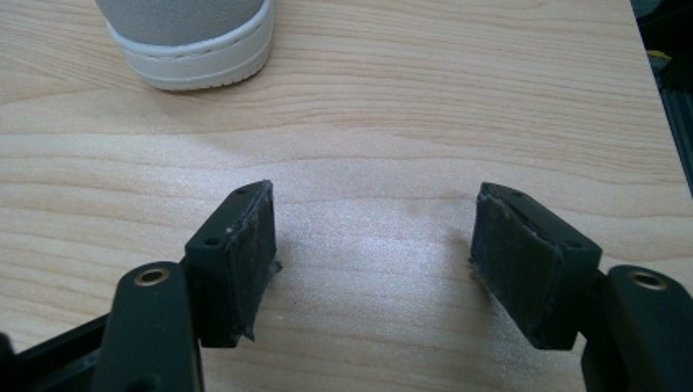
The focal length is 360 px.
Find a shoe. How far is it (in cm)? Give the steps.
Location: (193, 43)
Opposite edges: (118, 44), (270, 44)
Span in pixels = 270 − 118 = 152 px
Actual span ≈ 5.2 cm
Depth = focal length × actual span / span in pixels = 360 × 5.2 / 152 = 12.3 cm
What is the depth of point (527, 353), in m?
0.095
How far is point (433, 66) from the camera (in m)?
0.148
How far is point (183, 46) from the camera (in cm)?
11.8
